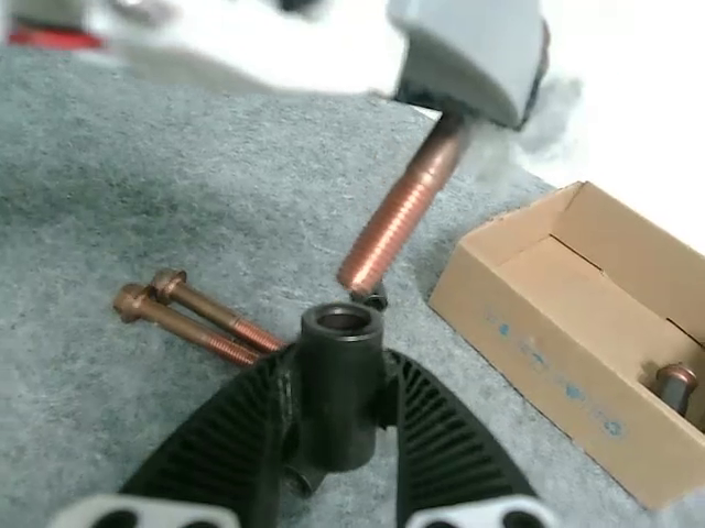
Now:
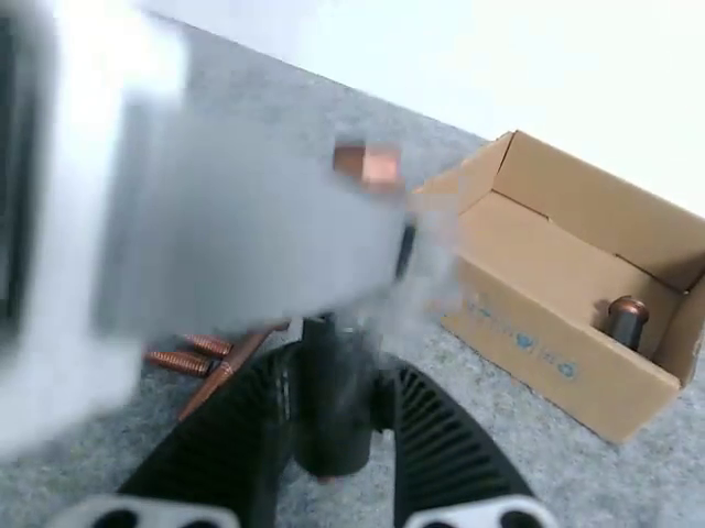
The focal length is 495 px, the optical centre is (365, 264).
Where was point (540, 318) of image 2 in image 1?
[594, 372]
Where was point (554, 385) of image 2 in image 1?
[597, 441]
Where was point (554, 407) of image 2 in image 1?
[593, 462]
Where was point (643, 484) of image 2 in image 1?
out of view
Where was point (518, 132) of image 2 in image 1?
[588, 183]
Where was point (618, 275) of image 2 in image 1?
[668, 340]
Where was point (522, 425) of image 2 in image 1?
[560, 474]
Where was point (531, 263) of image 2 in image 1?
[582, 314]
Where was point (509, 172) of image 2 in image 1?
[570, 219]
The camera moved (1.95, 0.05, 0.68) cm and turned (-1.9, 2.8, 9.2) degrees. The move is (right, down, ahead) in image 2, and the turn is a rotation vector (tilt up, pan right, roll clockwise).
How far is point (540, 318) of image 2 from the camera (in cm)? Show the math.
In image 1: (594, 372)
Lens distortion: small
Without the rotation = (594, 372) rotated by (1.9, -2.8, -9.2) degrees = (577, 318)
Shift in x = 577 − 540 = 37 px
Pixels from centre = 577 − 365 = 212 px
Depth = (focal length × move right − pixels from centre × move ahead) ÷ shift = (495 × 1.95 − 212 × 0.68) ÷ 37 = (965.25 − 144.16) ÷ 37 = 821.09 ÷ 37 = 22.2 cm
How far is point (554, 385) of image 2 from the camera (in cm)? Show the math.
In image 1: (597, 441)
Lens distortion: small
Without the rotation = (597, 441) rotated by (1.9, -2.8, -9.2) degrees = (589, 383)
Shift in x = 589 − 554 = 35 px
Pixels from centre = 589 − 365 = 224 px
Depth = (focal length × move right − pixels from centre × move ahead) ÷ shift = (495 × 1.95 − 224 × 0.68) ÷ 35 = (965.25 − 152.32) ÷ 35 = 812.93 ÷ 35 = 23.2 cm
